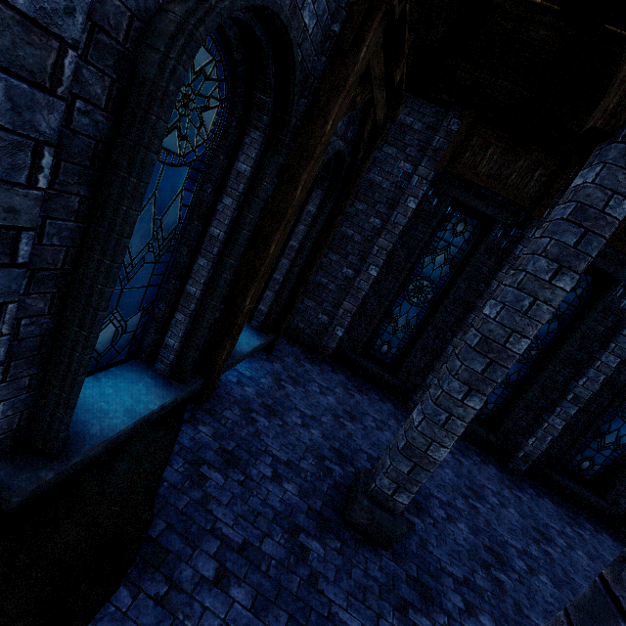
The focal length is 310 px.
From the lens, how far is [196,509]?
3.57 m

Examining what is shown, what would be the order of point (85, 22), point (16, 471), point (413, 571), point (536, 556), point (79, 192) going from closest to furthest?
point (85, 22) → point (79, 192) → point (16, 471) → point (413, 571) → point (536, 556)

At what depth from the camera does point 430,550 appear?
4.66 metres

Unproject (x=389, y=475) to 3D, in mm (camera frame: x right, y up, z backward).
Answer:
(1018, -2158, -4148)

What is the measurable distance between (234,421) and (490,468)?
6.90 m

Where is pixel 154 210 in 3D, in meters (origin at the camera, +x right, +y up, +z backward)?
(-1.62, 1.04, -3.19)

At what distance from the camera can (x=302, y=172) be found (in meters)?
4.07

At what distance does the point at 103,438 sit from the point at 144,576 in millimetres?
1293

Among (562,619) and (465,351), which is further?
(465,351)

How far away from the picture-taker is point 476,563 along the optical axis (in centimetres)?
486

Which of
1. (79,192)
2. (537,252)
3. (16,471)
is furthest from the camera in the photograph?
(537,252)

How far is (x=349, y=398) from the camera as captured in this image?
7789mm

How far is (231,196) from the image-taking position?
11.8 feet

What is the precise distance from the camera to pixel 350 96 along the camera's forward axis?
3.99 m

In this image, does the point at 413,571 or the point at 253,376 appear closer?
the point at 413,571

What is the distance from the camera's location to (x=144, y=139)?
197cm

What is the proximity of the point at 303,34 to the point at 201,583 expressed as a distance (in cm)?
551

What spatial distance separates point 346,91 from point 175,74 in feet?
8.57

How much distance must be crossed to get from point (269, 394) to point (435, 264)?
5598 millimetres

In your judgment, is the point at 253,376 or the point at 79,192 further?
the point at 253,376

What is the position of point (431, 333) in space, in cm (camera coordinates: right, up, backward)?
(326, -55, -859)

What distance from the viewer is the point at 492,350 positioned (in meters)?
3.59

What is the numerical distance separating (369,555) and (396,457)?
1.33m
